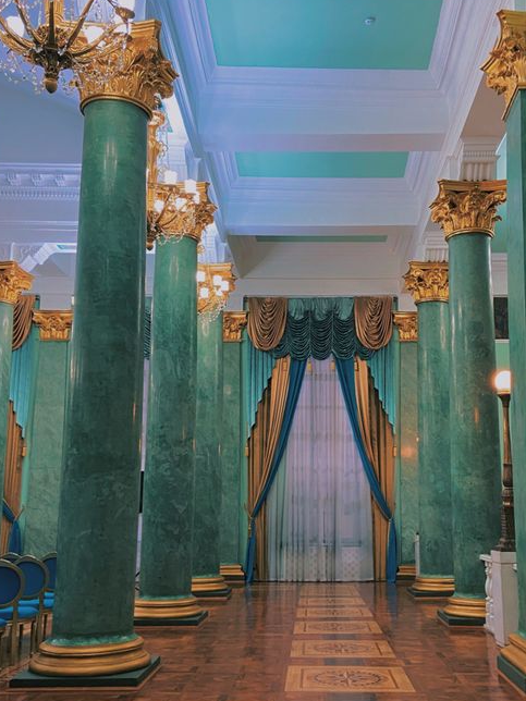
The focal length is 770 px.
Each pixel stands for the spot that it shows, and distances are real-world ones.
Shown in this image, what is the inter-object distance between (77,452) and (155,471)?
2.61 m

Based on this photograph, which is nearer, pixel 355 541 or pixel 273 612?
pixel 273 612

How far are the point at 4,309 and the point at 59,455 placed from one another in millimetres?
3437

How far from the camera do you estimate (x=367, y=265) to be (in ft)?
44.6

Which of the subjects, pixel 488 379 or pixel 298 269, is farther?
pixel 298 269

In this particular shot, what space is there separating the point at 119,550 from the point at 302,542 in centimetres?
847

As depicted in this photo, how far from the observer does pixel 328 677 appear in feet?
15.8

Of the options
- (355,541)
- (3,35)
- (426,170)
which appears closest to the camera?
(3,35)

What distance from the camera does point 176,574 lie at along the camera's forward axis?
24.1 feet

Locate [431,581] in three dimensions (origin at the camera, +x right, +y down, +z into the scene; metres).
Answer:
(2.14, 2.93, 9.44)

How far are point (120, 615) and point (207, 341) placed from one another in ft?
19.5

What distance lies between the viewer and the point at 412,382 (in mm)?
13082

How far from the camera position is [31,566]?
21.2ft

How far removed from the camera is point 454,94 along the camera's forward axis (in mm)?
8014

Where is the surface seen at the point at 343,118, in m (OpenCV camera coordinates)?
(0.89, -2.54, 8.53)

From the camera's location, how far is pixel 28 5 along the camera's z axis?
5008 mm

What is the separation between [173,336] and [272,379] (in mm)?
5687

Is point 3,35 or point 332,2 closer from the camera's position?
point 3,35

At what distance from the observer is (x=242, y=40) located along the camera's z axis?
312 inches

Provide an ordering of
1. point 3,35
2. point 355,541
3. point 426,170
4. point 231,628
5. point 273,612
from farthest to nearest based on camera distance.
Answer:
point 355,541 → point 426,170 → point 273,612 → point 231,628 → point 3,35

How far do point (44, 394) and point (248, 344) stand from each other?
144 inches

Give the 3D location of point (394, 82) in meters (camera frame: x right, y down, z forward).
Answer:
(1.44, -2.91, 8.45)

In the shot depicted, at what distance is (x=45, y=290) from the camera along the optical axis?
14.1 metres
